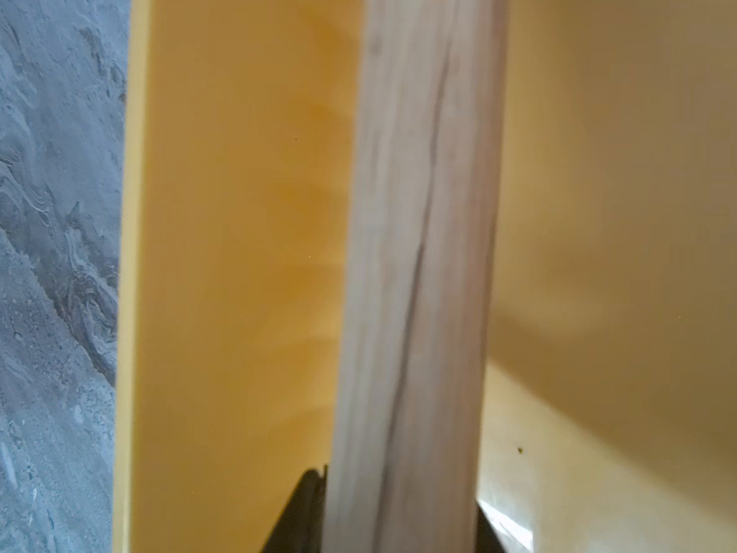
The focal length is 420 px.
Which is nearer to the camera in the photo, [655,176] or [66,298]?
[655,176]

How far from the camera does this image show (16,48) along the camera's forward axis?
271 mm

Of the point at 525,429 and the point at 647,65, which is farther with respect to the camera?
the point at 525,429

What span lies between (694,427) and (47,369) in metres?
0.33

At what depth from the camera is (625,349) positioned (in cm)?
9.5

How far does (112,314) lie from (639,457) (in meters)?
0.24

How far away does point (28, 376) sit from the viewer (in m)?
0.29

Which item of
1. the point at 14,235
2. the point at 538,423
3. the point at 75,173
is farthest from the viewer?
the point at 14,235

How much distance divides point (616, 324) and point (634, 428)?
2.2 centimetres

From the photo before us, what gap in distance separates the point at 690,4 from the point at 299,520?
12.2 centimetres

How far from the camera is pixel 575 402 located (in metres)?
0.10

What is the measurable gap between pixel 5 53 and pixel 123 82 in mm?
143

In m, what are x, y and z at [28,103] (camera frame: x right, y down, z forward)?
(-0.212, -0.102, 0.267)

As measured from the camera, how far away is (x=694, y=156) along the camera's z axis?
85mm

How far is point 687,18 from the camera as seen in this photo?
8.3cm

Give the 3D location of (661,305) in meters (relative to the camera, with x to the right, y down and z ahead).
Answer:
(0.064, 0.006, 0.091)

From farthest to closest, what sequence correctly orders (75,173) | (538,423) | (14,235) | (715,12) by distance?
(14,235) > (75,173) > (538,423) > (715,12)

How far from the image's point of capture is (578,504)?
0.339ft

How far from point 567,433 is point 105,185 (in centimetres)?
23.7

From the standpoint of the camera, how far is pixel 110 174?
223mm

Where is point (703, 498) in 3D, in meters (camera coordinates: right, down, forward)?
(0.072, 0.044, 0.090)

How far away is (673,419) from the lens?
0.300 ft
